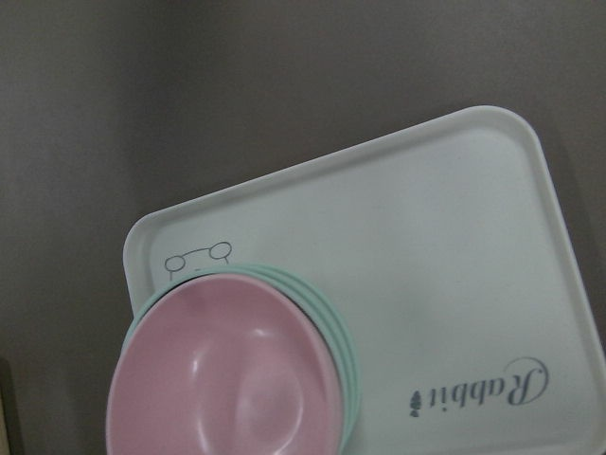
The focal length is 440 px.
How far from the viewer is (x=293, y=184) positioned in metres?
0.32

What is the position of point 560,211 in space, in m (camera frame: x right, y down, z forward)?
(0.153, -0.009, 0.262)

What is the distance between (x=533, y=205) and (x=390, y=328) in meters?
0.12

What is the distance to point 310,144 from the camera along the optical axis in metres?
0.32

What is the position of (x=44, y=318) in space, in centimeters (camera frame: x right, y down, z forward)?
(-22.8, 8.1, 38.5)

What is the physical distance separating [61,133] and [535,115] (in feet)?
1.24

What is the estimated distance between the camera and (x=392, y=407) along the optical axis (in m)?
0.29

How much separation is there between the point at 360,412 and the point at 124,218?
239 mm

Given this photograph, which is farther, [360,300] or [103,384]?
[103,384]

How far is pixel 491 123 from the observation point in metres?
0.28

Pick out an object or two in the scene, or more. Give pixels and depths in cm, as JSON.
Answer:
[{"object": "pink bowl", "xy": [222, 380], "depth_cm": 30.2}]

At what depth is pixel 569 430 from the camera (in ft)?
0.85

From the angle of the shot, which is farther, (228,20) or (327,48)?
(228,20)

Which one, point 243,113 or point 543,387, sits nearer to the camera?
point 543,387

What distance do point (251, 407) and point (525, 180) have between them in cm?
23.3

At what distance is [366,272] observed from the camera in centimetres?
29.9

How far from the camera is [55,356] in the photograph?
0.38 metres

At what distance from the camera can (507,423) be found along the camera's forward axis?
0.27 metres
